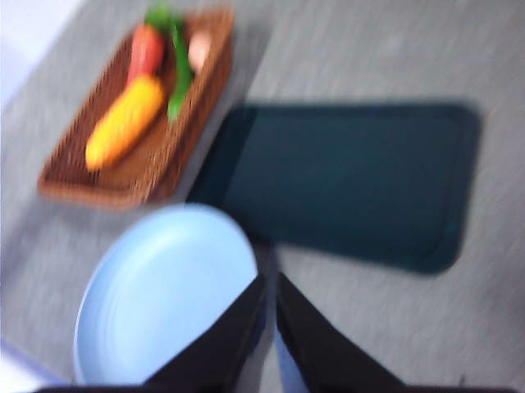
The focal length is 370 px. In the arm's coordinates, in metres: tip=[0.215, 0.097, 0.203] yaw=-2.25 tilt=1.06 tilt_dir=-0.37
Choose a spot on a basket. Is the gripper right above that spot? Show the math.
Basket: at (61, 175)
Spot straight below the gripper: (389, 372)
Offset right in the picture ≈ -0.350 m
Offset up in the picture ≈ 0.239 m
Picture right, in the arm's axes = (cos(yaw), sin(yaw)) = (cos(-2.25), sin(-2.25)) = (-0.628, -0.778)
Picture up, in the arm's axes = (-sin(yaw), cos(yaw)) = (0.778, -0.628)
Move = offset right * picture right + offset up * picture up = -0.350 * (-0.628, -0.778) + 0.239 * (0.778, -0.628) = (0.406, 0.122) m
Goal = tip + move = (0.215, 0.097) + (0.406, 0.122) = (0.621, 0.219) m
Length of the move = sqrt(0.406^2 + 0.122^2) = 0.424 m
Lined up (within 0.02 m)? 0.424 >= 0.02, so no
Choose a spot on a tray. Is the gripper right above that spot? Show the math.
Tray: at (353, 181)
Spot straight below the gripper: (389, 372)
Offset right in the picture ≈ -0.001 m
Offset up in the picture ≈ 0.154 m
Picture right, in the arm's axes = (cos(yaw), sin(yaw)) = (cos(-2.25), sin(-2.25)) = (-0.628, -0.778)
Picture up, in the arm's axes = (-sin(yaw), cos(yaw)) = (0.778, -0.628)
Move = offset right * picture right + offset up * picture up = -0.001 * (-0.628, -0.778) + 0.154 * (0.778, -0.628) = (0.120, -0.096) m
Goal = tip + move = (0.215, 0.097) + (0.120, -0.096) = (0.335, 0.001) m
Length of the move = sqrt(0.120^2 + (-0.096)^2) = 0.154 m
Lined up (within 0.02 m)? 0.154 >= 0.02, so no
